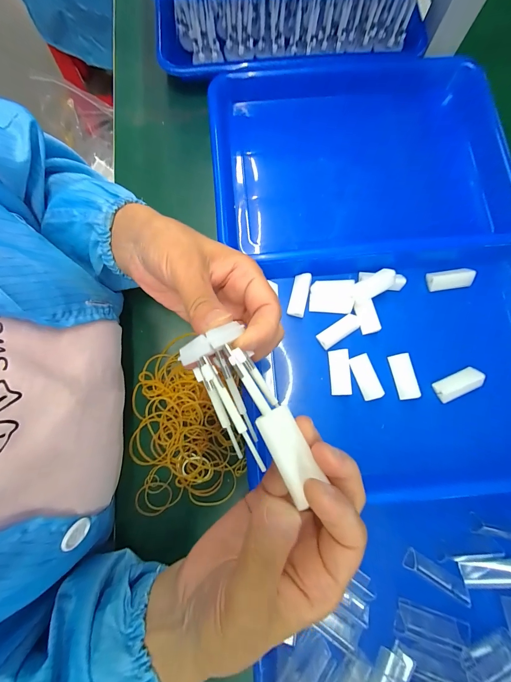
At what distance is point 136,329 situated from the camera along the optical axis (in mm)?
312

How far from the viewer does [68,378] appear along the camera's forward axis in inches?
7.73

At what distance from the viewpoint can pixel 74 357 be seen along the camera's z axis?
20.2 cm

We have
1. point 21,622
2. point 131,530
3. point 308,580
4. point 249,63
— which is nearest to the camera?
point 308,580

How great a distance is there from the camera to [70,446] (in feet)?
0.630

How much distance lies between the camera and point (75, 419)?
0.197 metres

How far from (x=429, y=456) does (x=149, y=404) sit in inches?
11.01

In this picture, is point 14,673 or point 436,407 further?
point 436,407

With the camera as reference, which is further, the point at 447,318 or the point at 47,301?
the point at 447,318

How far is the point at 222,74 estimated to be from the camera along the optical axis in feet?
1.115

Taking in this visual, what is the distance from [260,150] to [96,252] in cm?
29.7

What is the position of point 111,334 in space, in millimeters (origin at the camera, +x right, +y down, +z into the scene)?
(-120, -6, 238)

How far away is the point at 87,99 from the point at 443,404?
1.061m

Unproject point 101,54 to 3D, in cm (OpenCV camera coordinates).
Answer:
(-48.1, -89.5, 88.8)

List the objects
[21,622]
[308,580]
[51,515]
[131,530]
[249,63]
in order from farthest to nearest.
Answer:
[249,63], [131,530], [21,622], [51,515], [308,580]

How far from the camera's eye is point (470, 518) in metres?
0.274

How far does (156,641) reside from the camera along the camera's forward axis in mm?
166

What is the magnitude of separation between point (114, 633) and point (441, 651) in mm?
273

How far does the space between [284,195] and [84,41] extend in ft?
3.215

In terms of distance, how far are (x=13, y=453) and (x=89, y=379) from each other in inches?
2.38

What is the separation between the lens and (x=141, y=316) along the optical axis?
30.9 cm

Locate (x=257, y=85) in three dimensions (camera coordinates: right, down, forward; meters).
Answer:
(0.003, -0.315, 0.351)

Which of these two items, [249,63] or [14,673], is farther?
[249,63]
